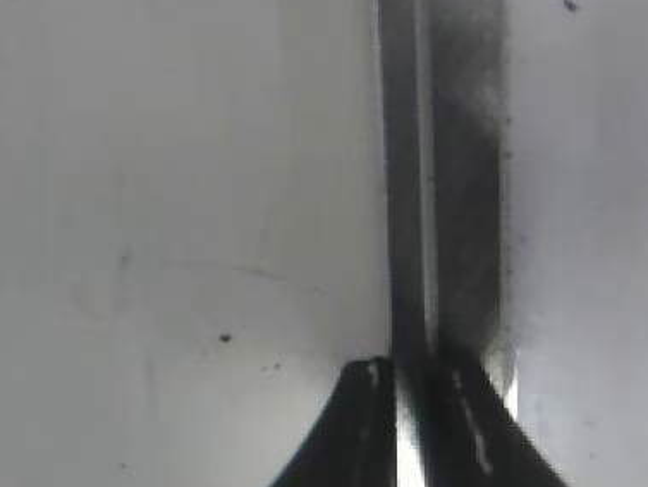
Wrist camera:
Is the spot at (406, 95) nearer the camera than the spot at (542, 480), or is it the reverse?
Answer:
the spot at (542, 480)
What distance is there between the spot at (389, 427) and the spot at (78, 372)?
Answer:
4.8 cm
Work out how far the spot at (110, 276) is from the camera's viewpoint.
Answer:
12.4 cm
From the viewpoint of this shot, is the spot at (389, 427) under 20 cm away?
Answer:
yes
